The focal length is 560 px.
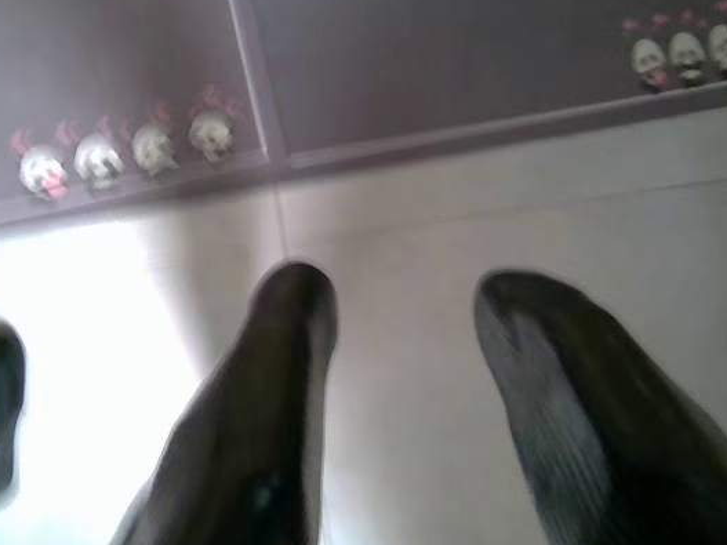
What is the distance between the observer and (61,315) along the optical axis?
585mm

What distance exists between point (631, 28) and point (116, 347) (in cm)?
64.6

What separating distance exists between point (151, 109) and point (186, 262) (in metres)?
0.166

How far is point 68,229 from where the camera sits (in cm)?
58.0

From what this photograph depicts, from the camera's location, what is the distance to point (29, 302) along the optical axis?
58.3cm

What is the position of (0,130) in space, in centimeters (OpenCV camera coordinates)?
(-38.7, -15.1, 56.9)

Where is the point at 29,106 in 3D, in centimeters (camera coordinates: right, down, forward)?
(-35.5, -17.6, 56.8)

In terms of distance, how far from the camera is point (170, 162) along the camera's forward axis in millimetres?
579

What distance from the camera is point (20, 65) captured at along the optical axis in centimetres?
56.4

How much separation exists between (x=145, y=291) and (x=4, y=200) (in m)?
0.180

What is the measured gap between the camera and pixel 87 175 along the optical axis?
1.893ft

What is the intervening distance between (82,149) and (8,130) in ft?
0.266

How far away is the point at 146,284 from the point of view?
587 mm

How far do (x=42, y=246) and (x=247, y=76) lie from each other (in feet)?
0.938

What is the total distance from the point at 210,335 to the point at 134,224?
145 millimetres

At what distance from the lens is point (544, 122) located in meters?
0.599

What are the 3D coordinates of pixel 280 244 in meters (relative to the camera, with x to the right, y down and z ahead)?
(-0.089, -0.030, 0.591)

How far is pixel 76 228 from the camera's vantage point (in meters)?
0.581
